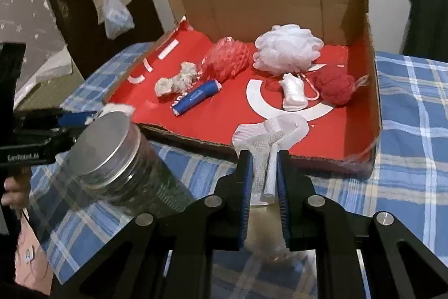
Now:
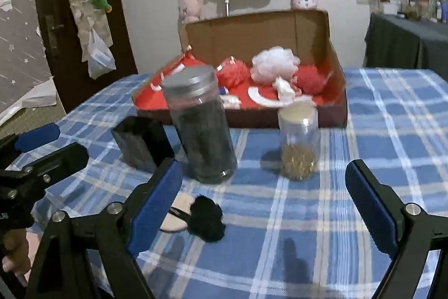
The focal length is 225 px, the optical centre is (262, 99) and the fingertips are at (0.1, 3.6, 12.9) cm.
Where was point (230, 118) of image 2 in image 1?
[205, 147]
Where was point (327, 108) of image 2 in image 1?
[346, 164]
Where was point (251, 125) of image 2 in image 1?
[234, 158]
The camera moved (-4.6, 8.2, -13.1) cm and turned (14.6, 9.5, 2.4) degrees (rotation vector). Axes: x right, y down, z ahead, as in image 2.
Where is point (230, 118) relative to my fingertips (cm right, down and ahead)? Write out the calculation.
Match in image 1: (205, 147)
Lens distortion: small
With the camera's turn undone = (205, 147) rotated by (-14.6, -9.5, -2.4) degrees = (159, 221)
Shift in y = 221 - 118 = 103 px
Pixels from centre = 221 - 99 = 122 px
Depth = (focal length * move down - pixels from centre * move ahead) / shift = (225 * 8.2 - 122 * (-13.1)) / 103 = (1845 - (-1598.2)) / 103 = 3443.2 / 103 = 33.4 cm
Right of the camera: about -4.9 cm
Down from the camera: about 2.7 cm
Offset = (right, down, depth) - fingertips = (-4.9, 2.7, 33.4) - (0.1, 3.6, 12.9) = (-5.0, -0.9, 20.5) cm
Would closing now pinch that exact spot? no
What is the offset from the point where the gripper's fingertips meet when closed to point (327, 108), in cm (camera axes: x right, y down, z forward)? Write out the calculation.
Match in image 1: (346, 164)
Lens distortion: small
With the camera's turn undone = (346, 164) rotated by (-14.6, -9.5, -2.4) degrees = (316, 224)
Shift in y = 224 - 108 = 116 px
Pixels from centre = 224 - 99 = 125 px
Depth = (focal length * move down - pixels from centre * move ahead) / shift = (225 * 8.2 - 125 * (-13.1)) / 116 = (1845 - (-1637.5)) / 116 = 3482.5 / 116 = 30.0 cm
Right of the camera: about 9.0 cm
Down from the camera: about 1.2 cm
Offset = (right, down, depth) - fingertips = (9.0, 1.2, 30.0) - (0.1, 3.6, 12.9) = (8.9, -2.4, 17.1) cm
Would closing now pinch that exact spot? no
